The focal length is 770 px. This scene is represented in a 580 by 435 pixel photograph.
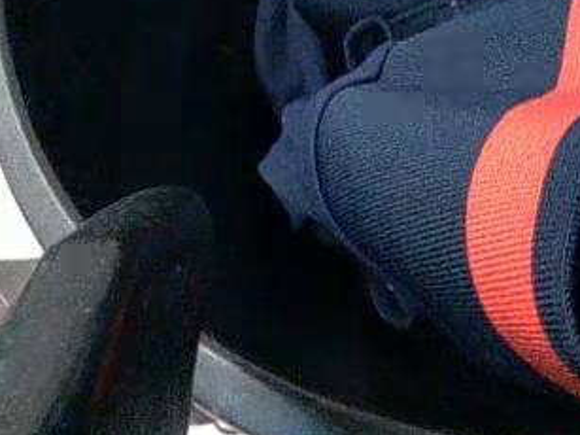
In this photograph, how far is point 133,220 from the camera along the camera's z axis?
0.08 meters

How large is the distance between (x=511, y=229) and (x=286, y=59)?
19.3 centimetres

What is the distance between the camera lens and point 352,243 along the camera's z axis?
0.536 feet

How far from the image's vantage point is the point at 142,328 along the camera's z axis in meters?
0.07

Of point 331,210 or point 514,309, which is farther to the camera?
point 331,210

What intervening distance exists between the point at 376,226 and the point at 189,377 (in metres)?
0.07

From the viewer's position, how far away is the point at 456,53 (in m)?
0.19

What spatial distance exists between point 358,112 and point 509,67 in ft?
0.13

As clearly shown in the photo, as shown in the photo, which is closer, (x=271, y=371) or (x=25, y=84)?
(x=271, y=371)

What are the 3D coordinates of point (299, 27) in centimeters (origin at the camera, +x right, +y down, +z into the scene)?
(0.4, -7.2, 29.1)

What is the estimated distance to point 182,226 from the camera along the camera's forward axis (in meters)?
0.09

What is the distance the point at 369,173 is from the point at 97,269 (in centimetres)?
8.8

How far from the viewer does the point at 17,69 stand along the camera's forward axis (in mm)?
202

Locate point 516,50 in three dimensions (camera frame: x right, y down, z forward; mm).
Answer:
(53, -39, 174)

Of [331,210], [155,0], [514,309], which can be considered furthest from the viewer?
[155,0]

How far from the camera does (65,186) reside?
188 millimetres

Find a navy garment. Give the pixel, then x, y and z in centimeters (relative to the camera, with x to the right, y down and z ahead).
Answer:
(552,150), at (4.0, -1.0, 11.4)

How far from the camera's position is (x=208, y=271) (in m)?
0.10
